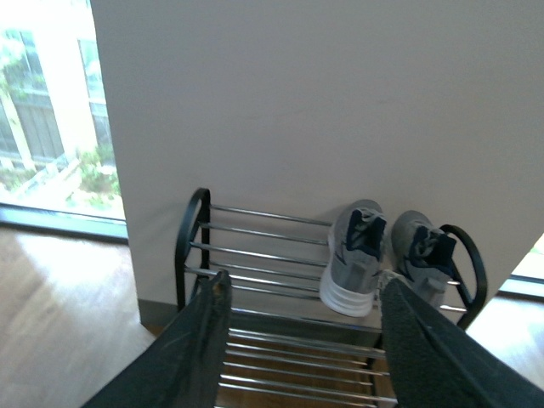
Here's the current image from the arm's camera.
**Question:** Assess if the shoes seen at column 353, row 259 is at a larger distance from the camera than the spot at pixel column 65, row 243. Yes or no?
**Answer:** no

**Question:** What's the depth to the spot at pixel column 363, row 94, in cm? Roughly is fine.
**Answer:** It's about 56 cm away.

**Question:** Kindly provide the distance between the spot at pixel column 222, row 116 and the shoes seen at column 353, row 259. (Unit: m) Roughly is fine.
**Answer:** approx 0.33 m

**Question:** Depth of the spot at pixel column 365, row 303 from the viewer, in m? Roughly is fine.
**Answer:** The spot at pixel column 365, row 303 sits about 0.52 m away.

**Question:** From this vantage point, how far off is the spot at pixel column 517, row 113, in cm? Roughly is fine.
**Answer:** The camera is 57 cm from the spot at pixel column 517, row 113.

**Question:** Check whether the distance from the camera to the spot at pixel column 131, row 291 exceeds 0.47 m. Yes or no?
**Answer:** yes

